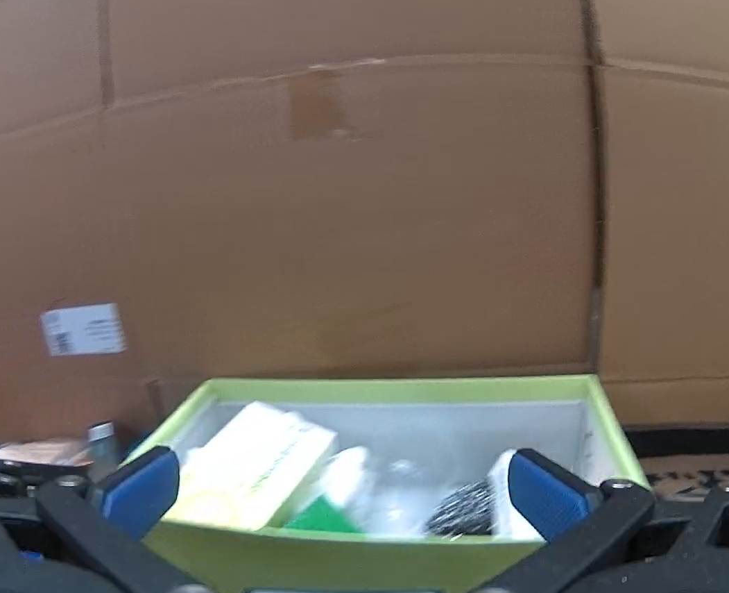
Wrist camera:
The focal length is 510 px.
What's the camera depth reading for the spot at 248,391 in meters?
Around 0.342 meters
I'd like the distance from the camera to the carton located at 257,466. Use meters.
Around 0.283 meters
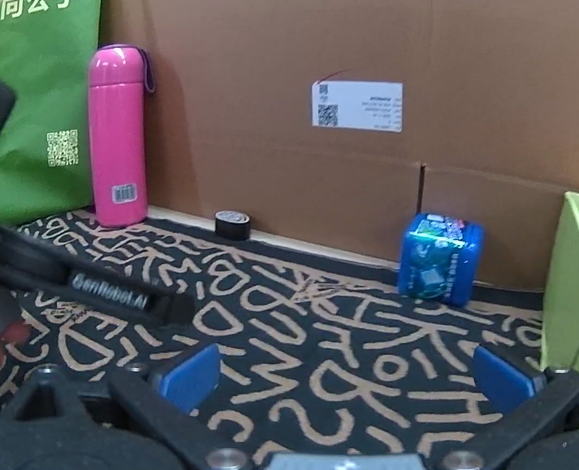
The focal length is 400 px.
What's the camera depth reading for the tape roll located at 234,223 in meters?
Around 0.398 meters
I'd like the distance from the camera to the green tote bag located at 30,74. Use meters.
Around 0.376 meters
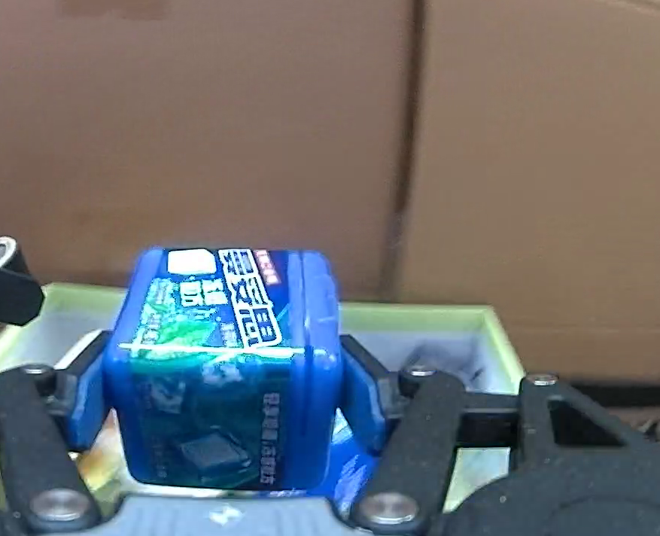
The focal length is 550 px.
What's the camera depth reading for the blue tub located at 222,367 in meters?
Around 0.100 meters
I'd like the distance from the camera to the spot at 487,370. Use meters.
Around 0.331 meters
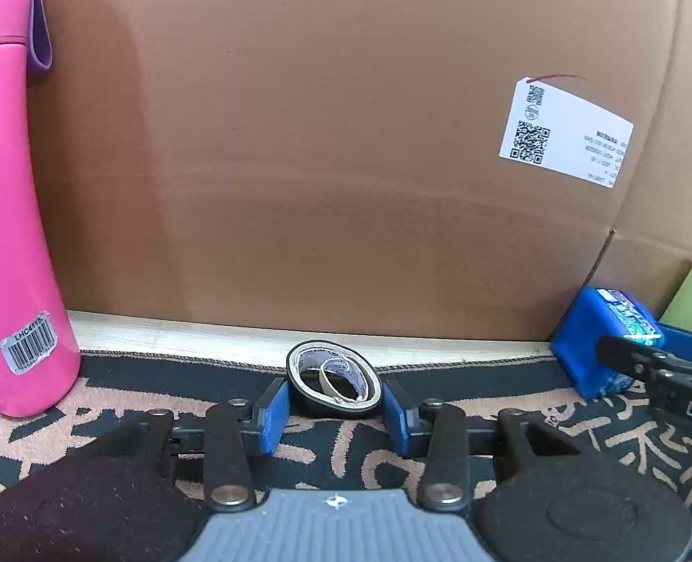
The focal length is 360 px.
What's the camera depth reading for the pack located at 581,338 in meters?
Around 0.193 meters
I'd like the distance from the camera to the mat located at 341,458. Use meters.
Around 0.138 meters
